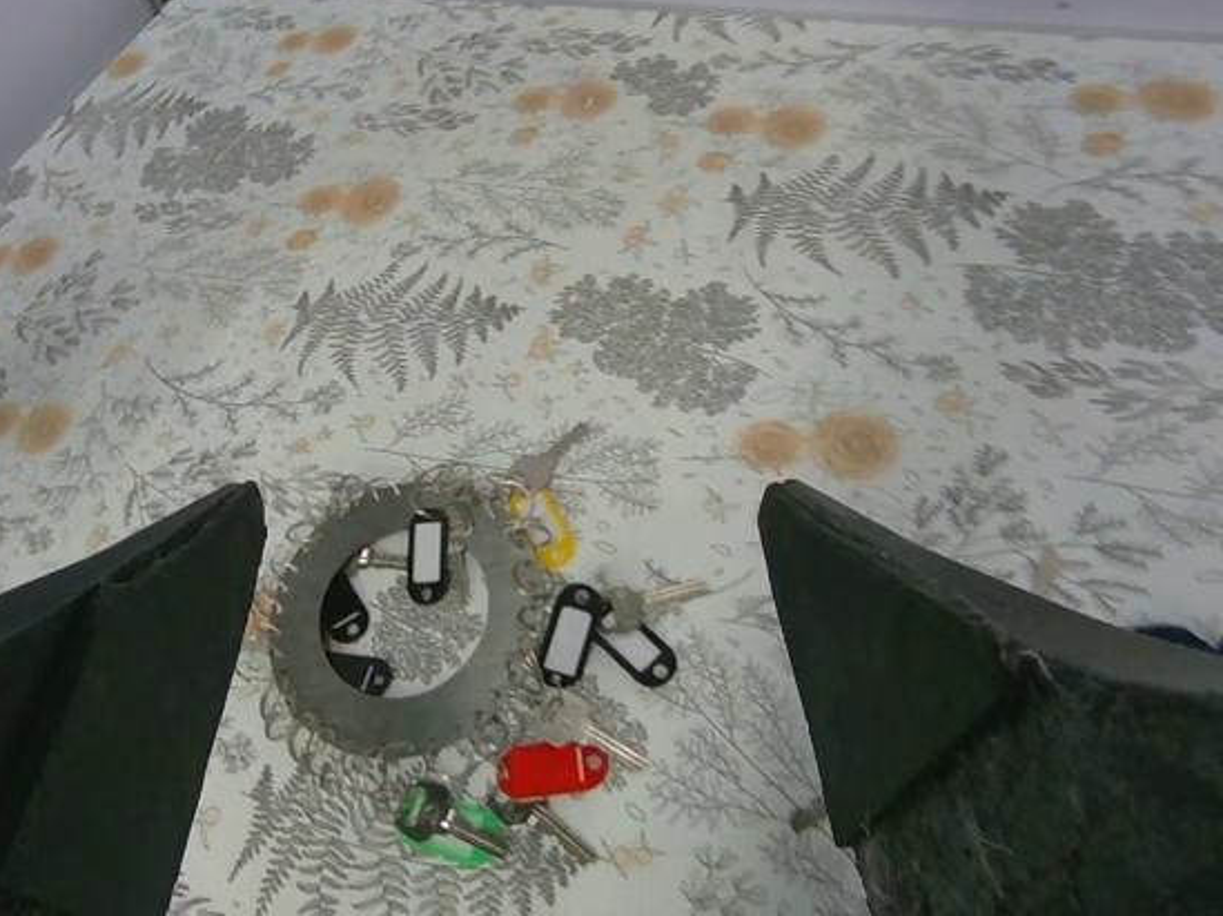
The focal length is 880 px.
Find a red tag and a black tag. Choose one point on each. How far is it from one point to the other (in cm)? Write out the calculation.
Red tag: pixel (537, 772), depth ≈ 37.4 cm
Black tag: pixel (578, 609), depth ≈ 39.8 cm
Gap in the image plane ≈ 6.7 cm
Depth gap = 39.8 − 37.4 = 2.4 cm
Straight-line distance = √(gap in the image plane² + depth gap²) = √(6.7² + 2.4²) = 7.1 cm
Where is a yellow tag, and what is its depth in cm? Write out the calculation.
Position in the image: (533, 504)
Opposite edges: (530, 496), (565, 565)
Apparent size = √((565 − 530)² + (565 − 496)²) = 77 px
True size ≈ 4.1 cm
Distance = focal length × true size / apparent size = 880 × 4.1 / 77 = 46.9 cm
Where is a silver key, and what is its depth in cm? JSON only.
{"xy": [631, 609], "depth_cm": 40.6}
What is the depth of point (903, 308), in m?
0.466
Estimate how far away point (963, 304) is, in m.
0.459
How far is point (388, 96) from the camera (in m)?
0.681
